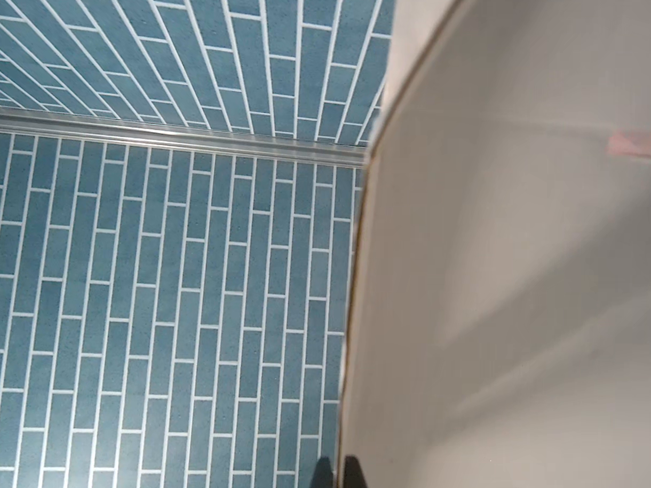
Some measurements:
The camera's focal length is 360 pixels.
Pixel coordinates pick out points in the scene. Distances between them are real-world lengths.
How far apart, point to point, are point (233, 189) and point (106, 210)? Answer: 9.5 in
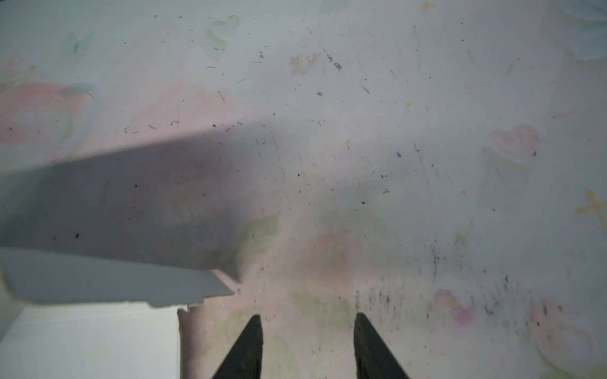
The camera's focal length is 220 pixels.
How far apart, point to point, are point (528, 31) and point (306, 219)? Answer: 9.9 in
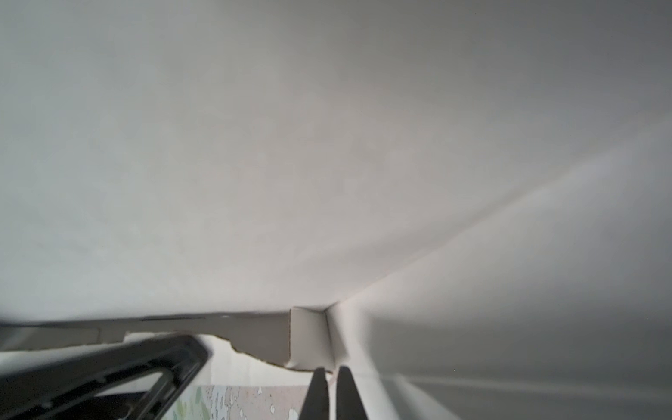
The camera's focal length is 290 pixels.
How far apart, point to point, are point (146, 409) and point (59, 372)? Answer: 1.3 in
